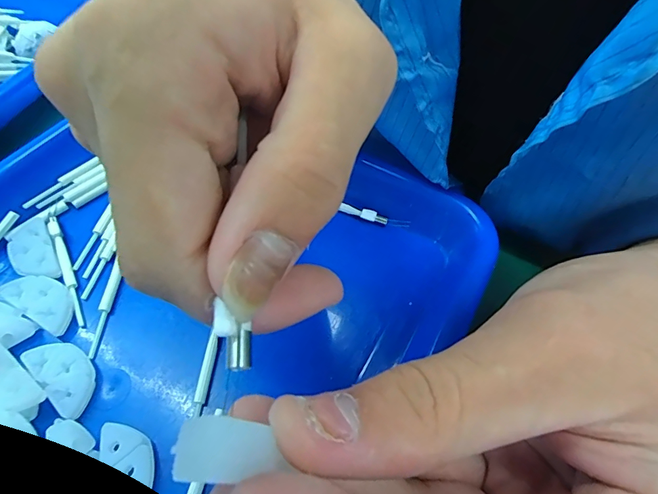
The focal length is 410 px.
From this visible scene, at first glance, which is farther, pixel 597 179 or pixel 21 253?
pixel 21 253

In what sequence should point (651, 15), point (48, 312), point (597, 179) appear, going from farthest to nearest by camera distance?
point (48, 312) → point (597, 179) → point (651, 15)

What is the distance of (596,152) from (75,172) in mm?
267

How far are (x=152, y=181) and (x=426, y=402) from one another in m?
0.07

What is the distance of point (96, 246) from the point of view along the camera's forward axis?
220mm

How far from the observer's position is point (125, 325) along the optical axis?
19.7 centimetres

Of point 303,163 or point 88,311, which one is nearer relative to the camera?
point 303,163

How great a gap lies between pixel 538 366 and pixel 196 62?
0.09 metres

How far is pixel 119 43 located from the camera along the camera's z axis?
7.3 cm

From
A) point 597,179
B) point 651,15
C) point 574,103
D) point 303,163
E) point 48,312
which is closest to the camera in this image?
point 303,163

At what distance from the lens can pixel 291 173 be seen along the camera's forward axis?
0.261ft

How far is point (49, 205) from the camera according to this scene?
0.23 m

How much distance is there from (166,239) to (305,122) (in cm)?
3.6

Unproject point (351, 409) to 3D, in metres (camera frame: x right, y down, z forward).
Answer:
(0.004, 0.030, 0.076)

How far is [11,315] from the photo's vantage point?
189mm

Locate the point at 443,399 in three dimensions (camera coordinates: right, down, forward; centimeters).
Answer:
(2.1, 2.8, 7.6)

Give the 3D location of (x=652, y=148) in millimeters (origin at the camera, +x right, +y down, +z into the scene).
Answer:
(119, -36, 150)

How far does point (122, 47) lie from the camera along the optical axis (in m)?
0.07

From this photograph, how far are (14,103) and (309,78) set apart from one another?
0.891 feet

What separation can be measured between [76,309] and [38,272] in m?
0.03

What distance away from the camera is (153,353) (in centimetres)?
19.0

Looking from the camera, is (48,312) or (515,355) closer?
(515,355)

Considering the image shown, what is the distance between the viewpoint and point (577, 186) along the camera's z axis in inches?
7.06
